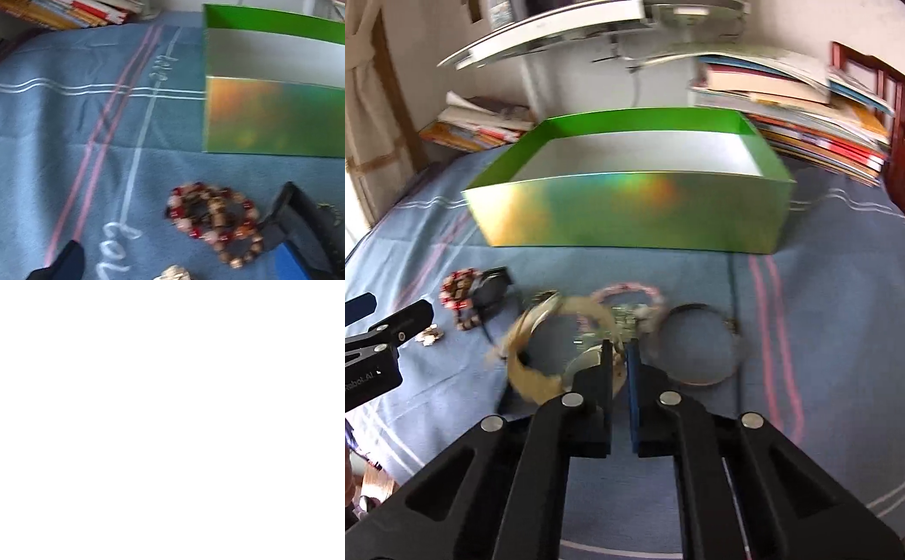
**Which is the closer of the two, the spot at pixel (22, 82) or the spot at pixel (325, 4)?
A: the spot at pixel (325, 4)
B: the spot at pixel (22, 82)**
B

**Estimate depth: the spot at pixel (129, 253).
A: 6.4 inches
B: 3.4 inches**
A

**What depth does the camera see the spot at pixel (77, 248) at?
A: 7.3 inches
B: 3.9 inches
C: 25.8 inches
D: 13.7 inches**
B

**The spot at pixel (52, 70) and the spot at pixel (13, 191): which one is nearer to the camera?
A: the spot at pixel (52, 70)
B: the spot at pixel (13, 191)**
B

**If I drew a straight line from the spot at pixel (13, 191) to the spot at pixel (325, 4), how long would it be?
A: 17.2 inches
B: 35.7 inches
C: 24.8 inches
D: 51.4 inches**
C

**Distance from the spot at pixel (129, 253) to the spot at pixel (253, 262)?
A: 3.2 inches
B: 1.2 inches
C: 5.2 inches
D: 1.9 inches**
A

